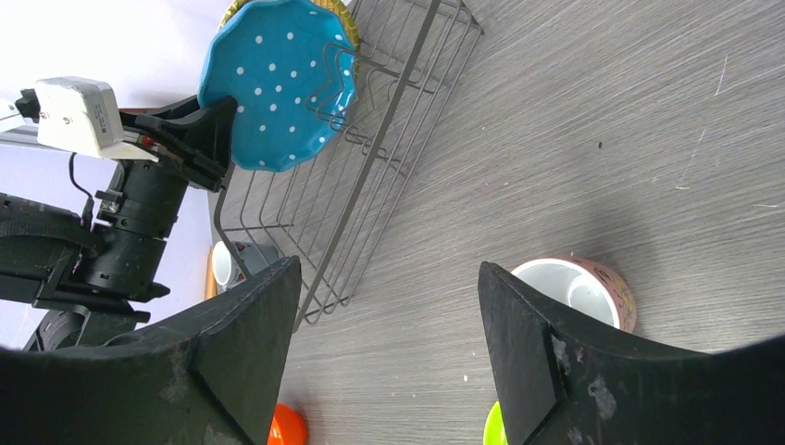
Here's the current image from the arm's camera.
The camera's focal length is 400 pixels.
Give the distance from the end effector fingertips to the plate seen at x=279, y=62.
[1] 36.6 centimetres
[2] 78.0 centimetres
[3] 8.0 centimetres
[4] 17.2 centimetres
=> 1
